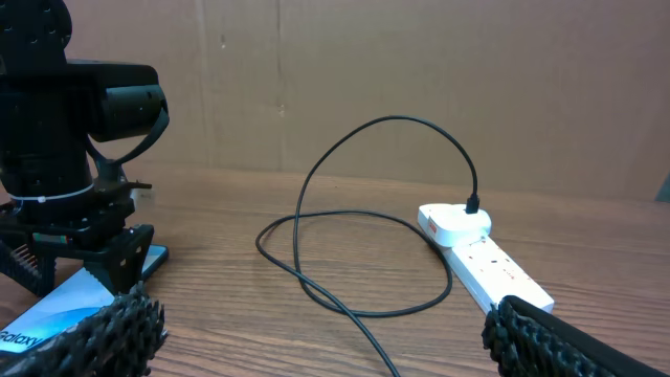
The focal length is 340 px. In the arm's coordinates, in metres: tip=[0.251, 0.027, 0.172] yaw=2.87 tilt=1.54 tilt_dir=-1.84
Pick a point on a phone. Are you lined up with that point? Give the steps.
Phone: at (58, 308)
Spot straight below the gripper: below the image
Error right in the image ≈ -0.256 m
Error up in the image ≈ 0.162 m
Image right, in the arm's axes = (cos(yaw), sin(yaw)) = (cos(2.87), sin(2.87)) = (-0.963, 0.268)
Image up, in the arm's axes = (-sin(yaw), cos(yaw)) = (-0.268, -0.963)
Move = error right × image right + error up × image up = -0.256 × (-0.963, 0.268) + 0.162 × (-0.268, -0.963) = (0.203, -0.225) m
New position = tip + move = (0.251, 0.027) + (0.203, -0.225) = (0.454, -0.198) m
Distance to move = √(0.203² + (-0.225)²) = 0.303 m
Lined up (within 0.02 m)? 0.303 ≥ 0.02, so no
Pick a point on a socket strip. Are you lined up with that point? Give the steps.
Socket strip: at (488, 262)
Spot straight below the gripper: below the image
Error right in the image ≈ 0.173 m
Error up in the image ≈ 0.229 m
Image right, in the arm's axes = (cos(yaw), sin(yaw)) = (cos(2.87), sin(2.87)) = (-0.963, 0.268)
Image up, in the arm's axes = (-sin(yaw), cos(yaw)) = (-0.268, -0.963)
Move = error right × image right + error up × image up = 0.173 × (-0.963, 0.268) + 0.229 × (-0.268, -0.963) = (-0.228, -0.174) m
New position = tip + move = (0.251, 0.027) + (-0.228, -0.174) = (0.023, -0.147) m
Distance to move = √((-0.228)² + (-0.174)²) = 0.287 m
Lined up (within 0.02 m)? 0.287 ≥ 0.02, so no
